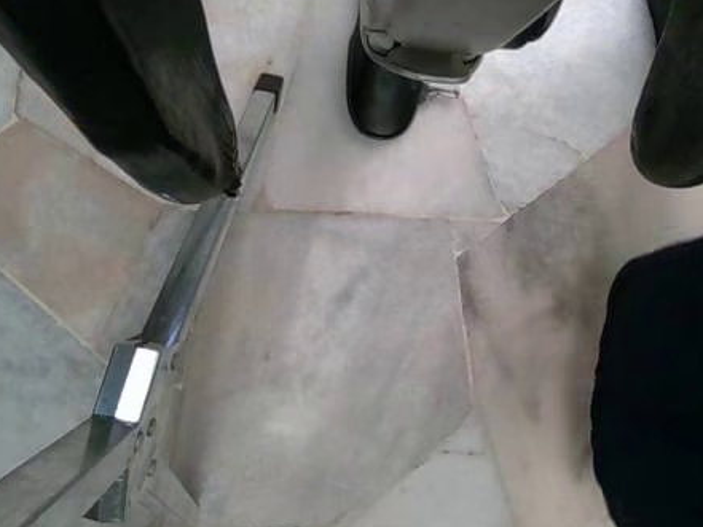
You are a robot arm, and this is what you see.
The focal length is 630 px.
Measure point (235, 352) to point (62, 179), straight line.
A: 4 in
B: 9 in
C: 38 in
D: 19 in
Answer: B
Quick one: depth of point (153, 516)?
A: 25 in
B: 5 in
C: 14 in
D: 8 in
Answer: A
Now find how far point (440, 327) is from point (522, 91).
A: 21 in
B: 10 in
C: 5 in
Answer: B
From the viewpoint of this shot, is point (362, 112) under 60 in away?
A: Yes
B: No
Answer: A
How far into the scene is point (522, 91), counting from the camera?
A: 25 in
B: 5 in
C: 11 in
Answer: A
Estimate depth: point (440, 327).
A: 15 in
B: 25 in
Answer: B
